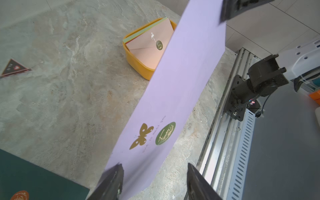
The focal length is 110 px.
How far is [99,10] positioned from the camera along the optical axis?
461mm

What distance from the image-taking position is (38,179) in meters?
0.226

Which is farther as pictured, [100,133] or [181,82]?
[100,133]

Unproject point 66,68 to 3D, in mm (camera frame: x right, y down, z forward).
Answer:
(-266, -99, 332)

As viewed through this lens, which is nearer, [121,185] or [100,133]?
[121,185]

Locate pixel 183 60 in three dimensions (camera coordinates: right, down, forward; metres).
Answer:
(0.021, -0.031, 0.086)

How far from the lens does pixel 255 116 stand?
0.418 meters

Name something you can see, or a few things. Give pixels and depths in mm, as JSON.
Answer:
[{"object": "mustard storage box", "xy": [136, 64], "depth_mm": 344}, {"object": "lilac envelope", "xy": [173, 103], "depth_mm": 112}, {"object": "pink envelope", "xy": [150, 50], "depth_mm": 363}]

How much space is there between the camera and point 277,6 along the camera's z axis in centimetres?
43.4

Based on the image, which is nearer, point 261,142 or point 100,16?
point 261,142

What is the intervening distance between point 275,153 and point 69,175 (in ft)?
1.985

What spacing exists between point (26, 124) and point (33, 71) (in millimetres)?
141

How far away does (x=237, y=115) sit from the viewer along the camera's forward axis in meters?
0.384

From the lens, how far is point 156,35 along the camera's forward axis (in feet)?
1.220

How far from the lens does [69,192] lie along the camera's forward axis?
22.9 cm

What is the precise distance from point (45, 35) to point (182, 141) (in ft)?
1.749

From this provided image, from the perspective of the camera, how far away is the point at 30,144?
0.802 feet

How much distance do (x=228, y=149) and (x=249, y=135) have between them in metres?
0.107
